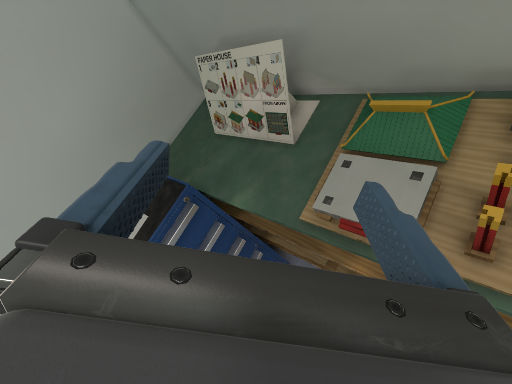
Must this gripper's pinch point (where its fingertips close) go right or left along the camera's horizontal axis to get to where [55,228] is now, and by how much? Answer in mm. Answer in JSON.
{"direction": "left", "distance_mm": 62}

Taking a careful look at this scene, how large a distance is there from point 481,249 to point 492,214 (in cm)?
13.0

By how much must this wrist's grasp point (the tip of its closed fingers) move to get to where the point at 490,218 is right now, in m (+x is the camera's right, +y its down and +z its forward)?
(0.325, 0.046, 0.221)

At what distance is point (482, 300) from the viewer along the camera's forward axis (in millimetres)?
70

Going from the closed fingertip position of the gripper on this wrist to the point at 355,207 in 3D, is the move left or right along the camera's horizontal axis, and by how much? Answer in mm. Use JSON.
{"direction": "right", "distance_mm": 53}

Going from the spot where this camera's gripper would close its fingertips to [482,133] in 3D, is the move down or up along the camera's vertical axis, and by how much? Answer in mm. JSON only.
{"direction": "up", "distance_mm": 118}

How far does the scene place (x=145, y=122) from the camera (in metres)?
1.212

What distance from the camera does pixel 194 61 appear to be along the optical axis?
1.189 meters

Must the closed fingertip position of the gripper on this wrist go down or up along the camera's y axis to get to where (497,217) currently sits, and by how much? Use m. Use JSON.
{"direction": "down", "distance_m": 0.044}

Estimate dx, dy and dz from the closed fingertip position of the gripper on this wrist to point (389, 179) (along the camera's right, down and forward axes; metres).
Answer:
(0.294, -0.020, 0.441)

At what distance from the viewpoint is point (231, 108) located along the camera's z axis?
98.9 cm

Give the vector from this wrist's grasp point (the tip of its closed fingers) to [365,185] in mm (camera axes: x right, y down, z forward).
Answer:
(56, 5, -2)

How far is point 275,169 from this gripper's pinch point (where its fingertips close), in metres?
0.702

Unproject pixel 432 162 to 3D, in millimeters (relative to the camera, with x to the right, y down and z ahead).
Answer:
(395, -66, 591)

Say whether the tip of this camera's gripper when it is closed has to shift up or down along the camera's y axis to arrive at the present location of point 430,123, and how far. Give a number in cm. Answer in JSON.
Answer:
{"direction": "up", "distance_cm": 14.2}

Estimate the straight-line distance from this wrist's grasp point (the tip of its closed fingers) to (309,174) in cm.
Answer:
63.6

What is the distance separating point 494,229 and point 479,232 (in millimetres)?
28

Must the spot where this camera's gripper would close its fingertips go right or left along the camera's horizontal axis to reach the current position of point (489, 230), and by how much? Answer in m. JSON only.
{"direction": "right", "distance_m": 0.337}

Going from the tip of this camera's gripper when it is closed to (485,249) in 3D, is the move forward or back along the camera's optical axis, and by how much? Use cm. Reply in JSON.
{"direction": "forward", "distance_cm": 28.8}

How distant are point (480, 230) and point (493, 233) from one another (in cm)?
1.5
